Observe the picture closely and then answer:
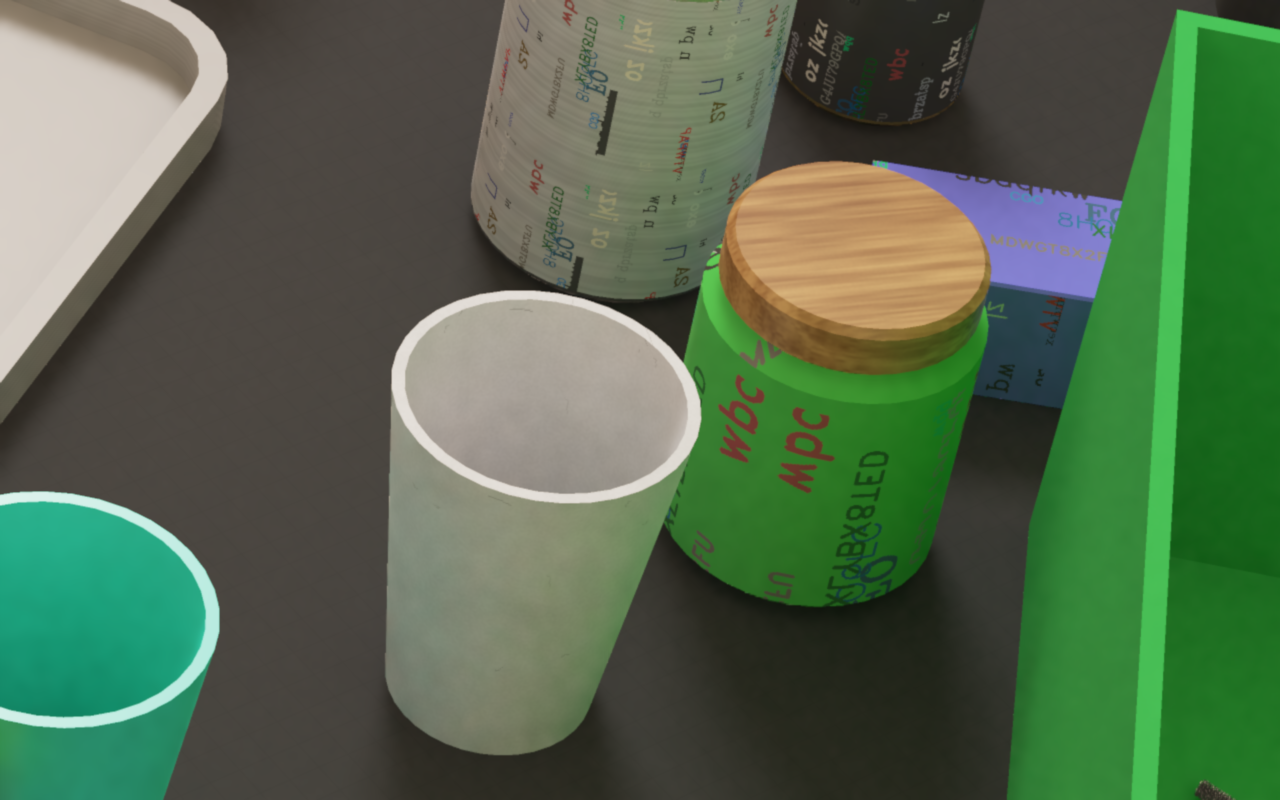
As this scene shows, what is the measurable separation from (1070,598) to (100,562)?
227 mm

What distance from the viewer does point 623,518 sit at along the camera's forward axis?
128.6cm

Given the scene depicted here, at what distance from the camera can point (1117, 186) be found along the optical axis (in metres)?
1.545

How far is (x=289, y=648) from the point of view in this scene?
1359 mm

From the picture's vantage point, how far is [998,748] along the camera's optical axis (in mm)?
1373

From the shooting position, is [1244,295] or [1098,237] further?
[1098,237]

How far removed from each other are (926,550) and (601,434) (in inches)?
4.32

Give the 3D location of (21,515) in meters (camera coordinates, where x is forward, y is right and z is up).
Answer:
(1.255, -0.139, -0.026)

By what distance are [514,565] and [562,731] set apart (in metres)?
0.072

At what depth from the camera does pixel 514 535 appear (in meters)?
1.283

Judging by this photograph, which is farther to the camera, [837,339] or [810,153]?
[810,153]

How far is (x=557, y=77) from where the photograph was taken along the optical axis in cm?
142.8

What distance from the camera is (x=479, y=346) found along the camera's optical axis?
132.8cm

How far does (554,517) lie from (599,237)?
19.0cm

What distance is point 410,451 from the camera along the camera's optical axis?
128.7cm

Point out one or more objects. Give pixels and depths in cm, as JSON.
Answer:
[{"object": "cup", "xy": [507, 558], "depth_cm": 128.9}]

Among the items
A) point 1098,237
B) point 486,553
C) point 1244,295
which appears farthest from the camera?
point 1098,237

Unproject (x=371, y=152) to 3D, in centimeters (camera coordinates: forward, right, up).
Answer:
(150.4, -7.2, 6.7)
